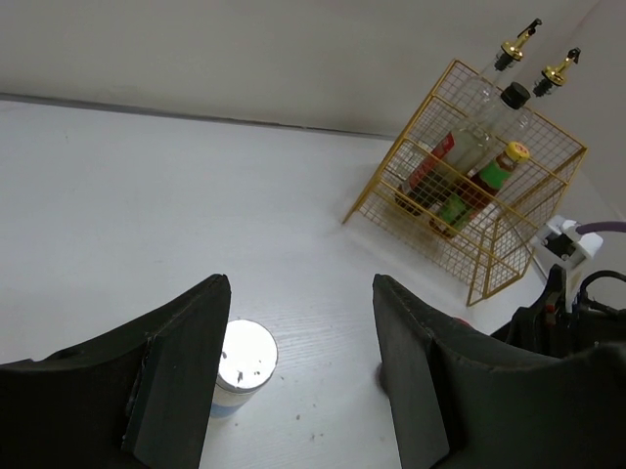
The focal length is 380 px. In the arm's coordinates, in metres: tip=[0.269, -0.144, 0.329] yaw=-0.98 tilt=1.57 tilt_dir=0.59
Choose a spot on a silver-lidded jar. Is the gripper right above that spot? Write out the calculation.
Silver-lidded jar: pixel (248, 361)
Where the gripper would land: (195, 441)
Error right in the image ≈ 0.016 m
Error up in the image ≈ 0.031 m
Image right, in the arm's axes = (cos(yaw), sin(yaw)) = (cos(-0.98), sin(-0.98)) = (0.557, -0.830)
Image up, in the arm's axes = (-sin(yaw), cos(yaw)) = (0.830, 0.557)
Move = error right · image right + error up · image up = 0.016 · (0.557, -0.830) + 0.031 · (0.830, 0.557) = (0.035, 0.004) m
Goal = tip + move = (0.269, -0.144) + (0.035, 0.004) = (0.304, -0.140) m
Distance to move = √(0.035² + 0.004²) = 0.035 m
Lined up (within 0.02 m)? 0.035 ≥ 0.02, so no
